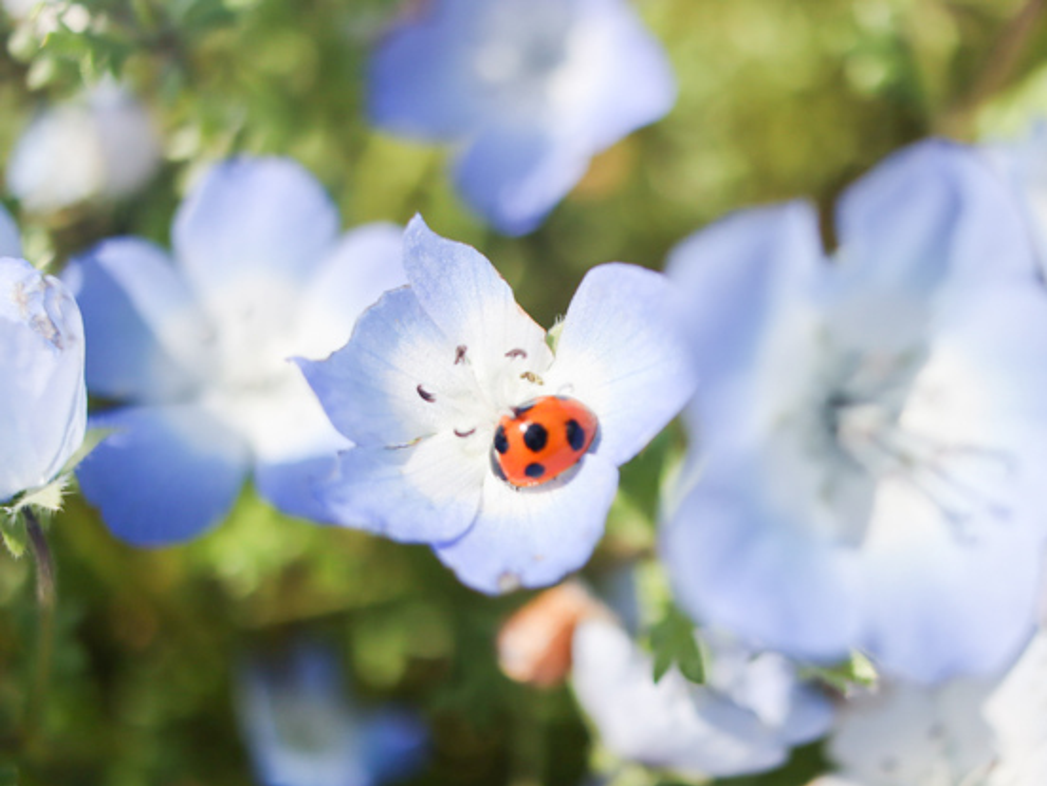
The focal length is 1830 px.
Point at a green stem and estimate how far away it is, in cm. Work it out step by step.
Location: (42, 625)
Edge pixels: (35, 513), (38, 735)
Apparent size = √((38 - 35)² + (735 - 513)²) = 222 px
Actual size ≈ 1.4 cm
Distance from the camera = focal length · actual size / apparent size = 1830 · 1.4 / 222 = 11.5 cm
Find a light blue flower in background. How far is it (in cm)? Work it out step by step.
Location: (892, 424)
Edge pixels: (843, 655), (945, 143)
Apparent size = √((945 - 843)² + (655 - 143)²) = 522 px
Actual size ≈ 3.0 cm
Distance from the camera = focal length · actual size / apparent size = 1830 · 3.0 / 522 = 10.5 cm
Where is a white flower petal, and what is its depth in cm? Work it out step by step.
Location: (623, 357)
Edge pixels: (615, 264), (630, 456)
Apparent size = √((630 - 615)² + (456 - 264)²) = 193 px
Actual size ≈ 1.1 cm
Distance from the camera = focal length · actual size / apparent size = 1830 · 1.1 / 193 = 10.4 cm
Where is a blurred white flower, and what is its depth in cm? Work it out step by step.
Location: (691, 711)
Edge pixels: (573, 682), (826, 731)
Apparent size = √((826 - 573)² + (731 - 682)²) = 258 px
Actual size ≈ 1.6 cm
Distance from the camera = focal length · actual size / apparent size = 1830 · 1.6 / 258 = 11.3 cm
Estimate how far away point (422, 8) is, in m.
0.153
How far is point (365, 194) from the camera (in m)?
0.161
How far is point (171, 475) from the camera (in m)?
0.120
